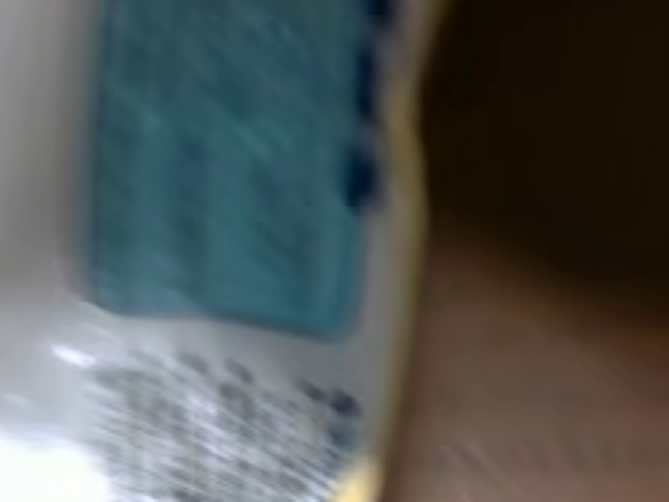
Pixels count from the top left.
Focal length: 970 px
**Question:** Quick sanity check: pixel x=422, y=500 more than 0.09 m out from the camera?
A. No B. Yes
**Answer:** B.

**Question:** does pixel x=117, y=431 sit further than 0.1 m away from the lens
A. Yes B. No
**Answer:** A.

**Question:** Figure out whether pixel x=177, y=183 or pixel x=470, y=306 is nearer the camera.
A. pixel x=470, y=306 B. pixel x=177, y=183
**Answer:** B.

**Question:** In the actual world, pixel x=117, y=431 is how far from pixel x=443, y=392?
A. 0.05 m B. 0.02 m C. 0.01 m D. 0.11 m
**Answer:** A.

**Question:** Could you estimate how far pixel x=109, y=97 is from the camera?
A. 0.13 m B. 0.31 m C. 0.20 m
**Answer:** A.

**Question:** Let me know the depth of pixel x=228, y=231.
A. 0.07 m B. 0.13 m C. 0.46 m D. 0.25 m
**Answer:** B.

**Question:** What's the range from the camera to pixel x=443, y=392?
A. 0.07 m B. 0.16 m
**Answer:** B.

